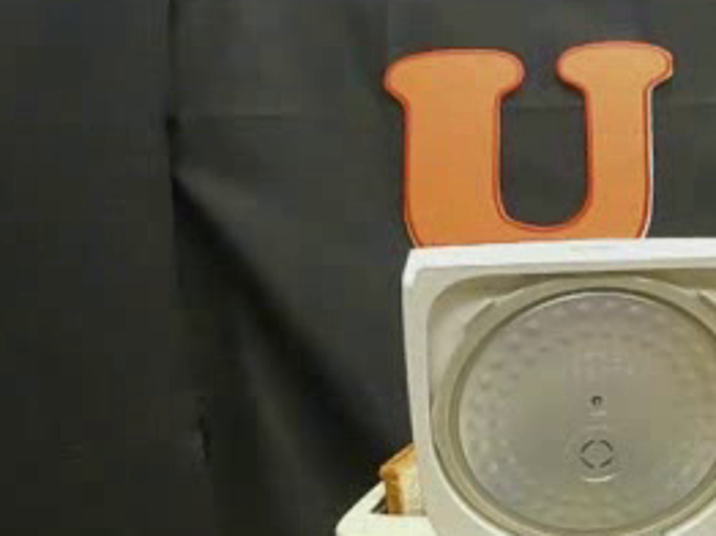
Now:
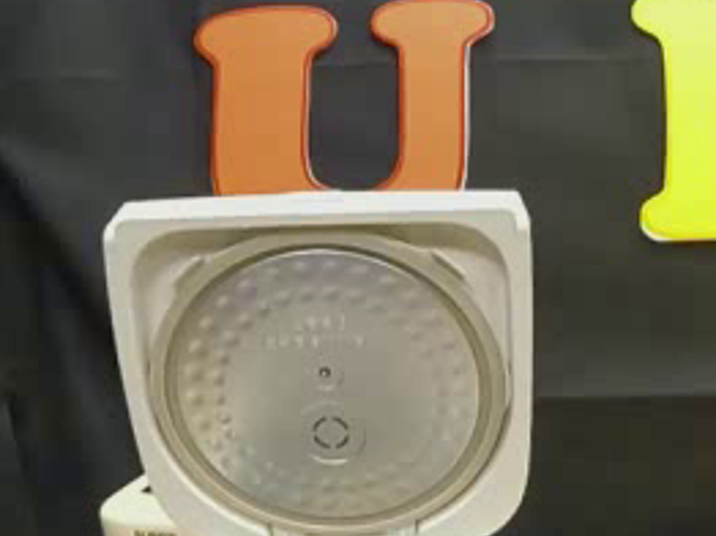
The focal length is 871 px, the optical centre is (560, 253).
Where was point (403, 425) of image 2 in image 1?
[659, 447]
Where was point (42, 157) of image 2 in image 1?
[232, 191]
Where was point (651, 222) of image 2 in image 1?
out of view
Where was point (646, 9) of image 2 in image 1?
out of view
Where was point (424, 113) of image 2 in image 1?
[610, 153]
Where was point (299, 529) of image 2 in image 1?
out of view
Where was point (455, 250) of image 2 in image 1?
out of view
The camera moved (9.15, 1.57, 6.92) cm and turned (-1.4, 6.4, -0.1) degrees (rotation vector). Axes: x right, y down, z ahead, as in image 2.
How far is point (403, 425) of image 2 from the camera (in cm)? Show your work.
Same point in image 1: (659, 447)
Lens distortion: too large to triangulate
Depth by eye ≈ 46.4 cm
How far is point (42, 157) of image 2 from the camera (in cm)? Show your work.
Same point in image 1: (232, 191)
Lens distortion: too large to triangulate
Depth by eye ≈ 86.9 cm
